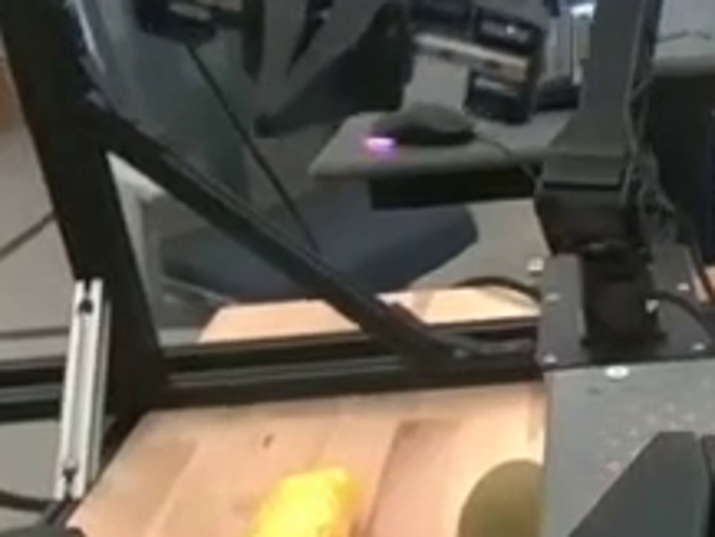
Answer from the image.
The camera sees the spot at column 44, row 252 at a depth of 152 inches.
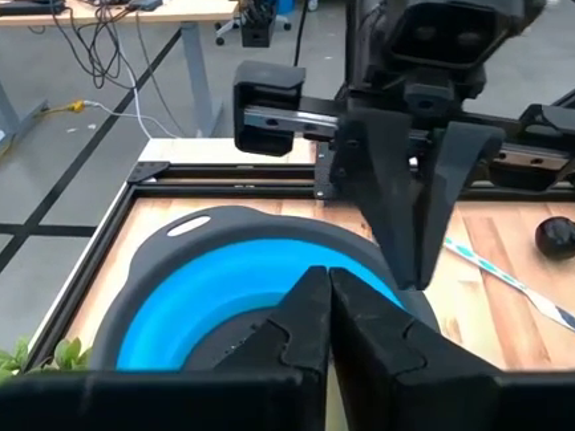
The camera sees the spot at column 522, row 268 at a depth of 22 inches.
